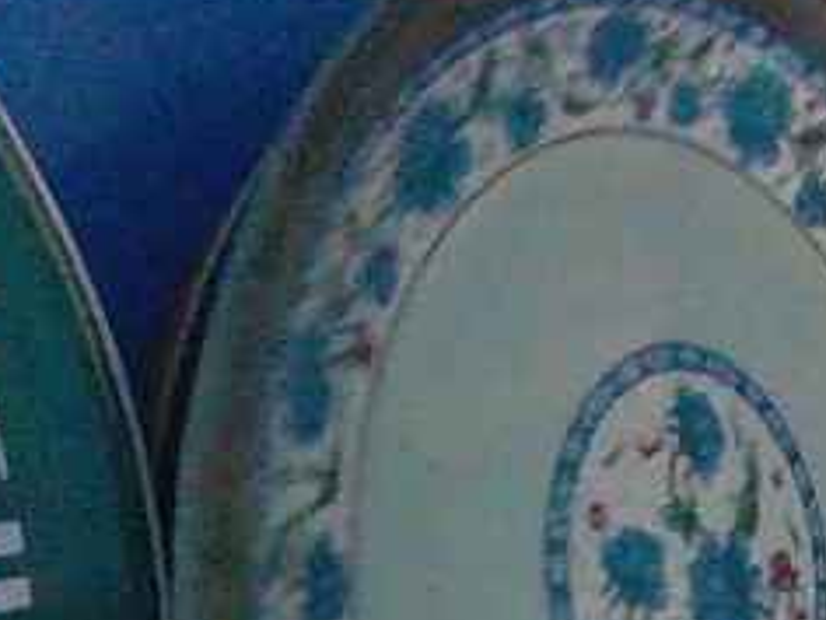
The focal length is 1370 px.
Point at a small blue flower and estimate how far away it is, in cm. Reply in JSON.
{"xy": [432, 152], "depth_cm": 14.5}
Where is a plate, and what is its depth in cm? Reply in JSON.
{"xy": [631, 485], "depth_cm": 16.3}
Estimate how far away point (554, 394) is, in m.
0.157
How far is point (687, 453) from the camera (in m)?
0.169
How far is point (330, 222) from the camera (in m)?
0.131
